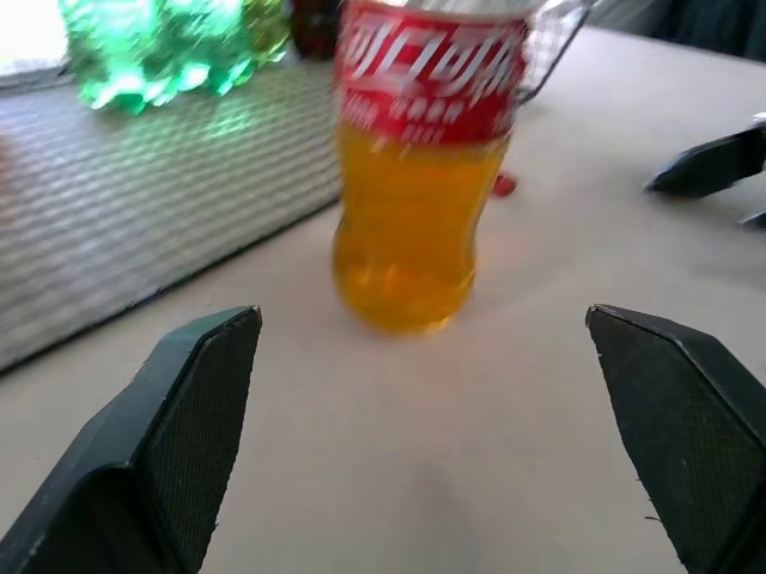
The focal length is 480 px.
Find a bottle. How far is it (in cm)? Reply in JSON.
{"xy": [121, 56], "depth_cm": 28.2}
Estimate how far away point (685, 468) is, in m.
0.07
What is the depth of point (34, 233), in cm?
20.5
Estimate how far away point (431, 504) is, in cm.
13.1
